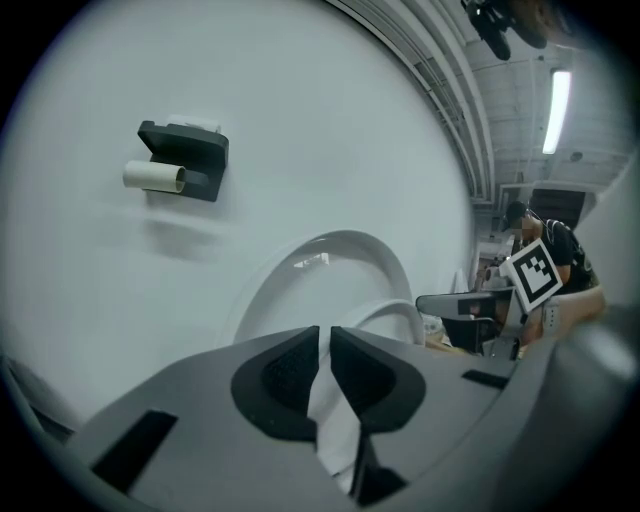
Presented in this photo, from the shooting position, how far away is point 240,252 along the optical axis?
30.4 cm

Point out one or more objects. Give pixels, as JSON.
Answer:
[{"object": "ceiling strip lamp", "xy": [556, 110]}]

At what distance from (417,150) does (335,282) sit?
994 millimetres

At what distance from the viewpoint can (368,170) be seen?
0.487m

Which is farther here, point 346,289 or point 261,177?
point 261,177

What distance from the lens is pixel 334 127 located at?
391 mm

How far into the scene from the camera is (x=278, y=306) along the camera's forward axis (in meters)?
0.153

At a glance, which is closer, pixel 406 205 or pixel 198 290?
pixel 198 290

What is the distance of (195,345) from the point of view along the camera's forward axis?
0.258m

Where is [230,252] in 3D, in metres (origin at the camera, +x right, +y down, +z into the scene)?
(-0.194, -0.007, 0.293)

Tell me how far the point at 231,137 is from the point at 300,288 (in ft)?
1.174

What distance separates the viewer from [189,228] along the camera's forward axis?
0.241m

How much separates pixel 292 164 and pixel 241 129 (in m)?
0.149

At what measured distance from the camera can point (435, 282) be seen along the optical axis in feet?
3.125

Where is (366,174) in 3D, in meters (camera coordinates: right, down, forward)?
(0.157, -0.287, 0.484)

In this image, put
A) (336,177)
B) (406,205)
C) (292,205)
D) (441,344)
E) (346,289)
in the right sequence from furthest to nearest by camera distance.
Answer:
1. (406,205)
2. (441,344)
3. (336,177)
4. (292,205)
5. (346,289)

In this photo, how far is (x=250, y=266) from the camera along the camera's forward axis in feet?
1.041

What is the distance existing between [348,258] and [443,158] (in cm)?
153.6
